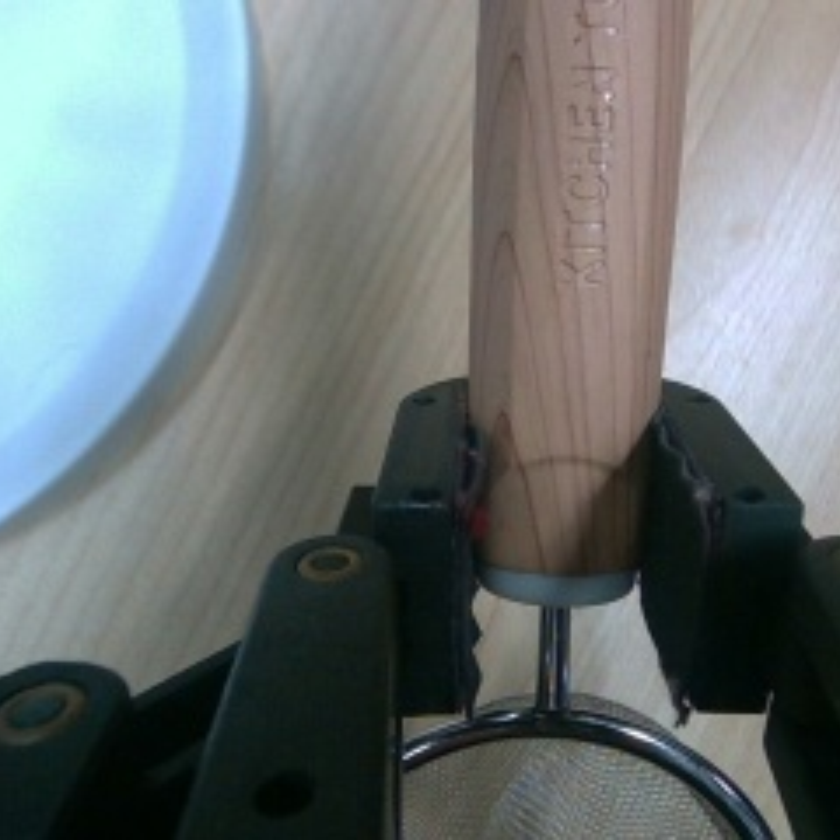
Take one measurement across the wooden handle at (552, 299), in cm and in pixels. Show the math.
Physical size ≈ 2.4 cm
Opposite edges: (472, 296), (664, 304)
Size in pixels = √((664 - 472)² + (304 - 296)²) = 192 px
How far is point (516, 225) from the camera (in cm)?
8.9
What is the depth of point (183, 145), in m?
0.153
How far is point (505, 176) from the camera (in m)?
0.089
